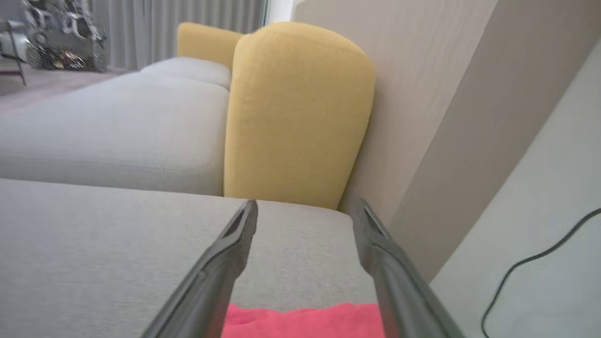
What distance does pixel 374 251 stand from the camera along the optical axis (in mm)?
80

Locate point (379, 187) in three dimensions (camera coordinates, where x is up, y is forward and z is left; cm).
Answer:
(0.2, 51.0, -17.2)

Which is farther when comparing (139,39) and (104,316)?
(139,39)

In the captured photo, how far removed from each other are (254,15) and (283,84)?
10.811ft

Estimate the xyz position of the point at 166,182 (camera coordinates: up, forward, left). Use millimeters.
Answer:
(13, 526, 307)

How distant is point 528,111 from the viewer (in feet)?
1.284

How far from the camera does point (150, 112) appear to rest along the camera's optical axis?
0.694m

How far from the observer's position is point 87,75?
225.8cm

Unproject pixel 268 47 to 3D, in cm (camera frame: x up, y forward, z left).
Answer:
(25.5, 41.6, 5.9)

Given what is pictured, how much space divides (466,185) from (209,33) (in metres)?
2.713

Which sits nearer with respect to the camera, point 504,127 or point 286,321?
point 286,321

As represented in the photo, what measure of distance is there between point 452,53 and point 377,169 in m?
0.246

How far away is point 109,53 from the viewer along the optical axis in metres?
2.750

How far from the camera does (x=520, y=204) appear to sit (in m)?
0.458

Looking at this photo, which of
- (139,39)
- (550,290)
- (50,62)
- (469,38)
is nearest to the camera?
(469,38)

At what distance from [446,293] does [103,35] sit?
374.3 centimetres

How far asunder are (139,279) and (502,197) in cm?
66.3

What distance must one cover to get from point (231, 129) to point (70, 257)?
1.118 feet

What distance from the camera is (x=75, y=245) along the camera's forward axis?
0.251 metres

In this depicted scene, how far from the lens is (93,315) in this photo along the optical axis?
0.198 metres

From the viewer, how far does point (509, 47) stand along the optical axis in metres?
0.320

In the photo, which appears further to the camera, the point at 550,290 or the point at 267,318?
the point at 550,290

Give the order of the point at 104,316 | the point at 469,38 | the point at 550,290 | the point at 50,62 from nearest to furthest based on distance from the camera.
1. the point at 104,316
2. the point at 469,38
3. the point at 550,290
4. the point at 50,62
